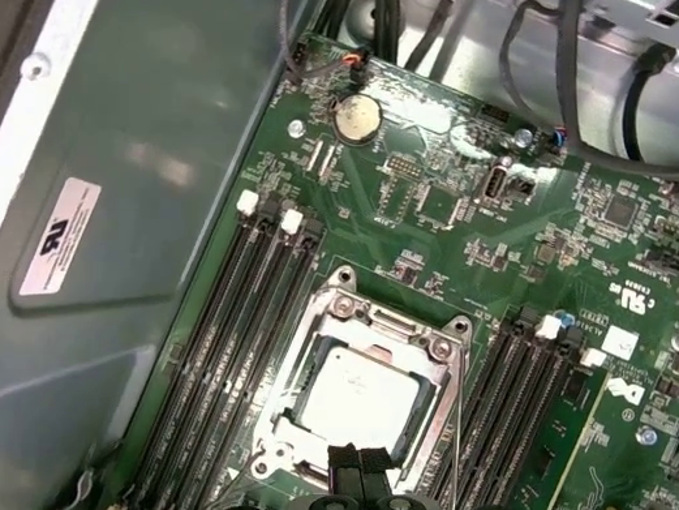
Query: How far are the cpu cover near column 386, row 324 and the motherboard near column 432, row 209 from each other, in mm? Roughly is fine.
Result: 55 mm.
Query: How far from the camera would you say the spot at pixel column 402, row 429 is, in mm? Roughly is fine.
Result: 220 mm.
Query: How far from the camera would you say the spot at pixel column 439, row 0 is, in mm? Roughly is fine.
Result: 250 mm.
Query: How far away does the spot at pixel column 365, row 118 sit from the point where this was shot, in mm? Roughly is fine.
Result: 228 mm.
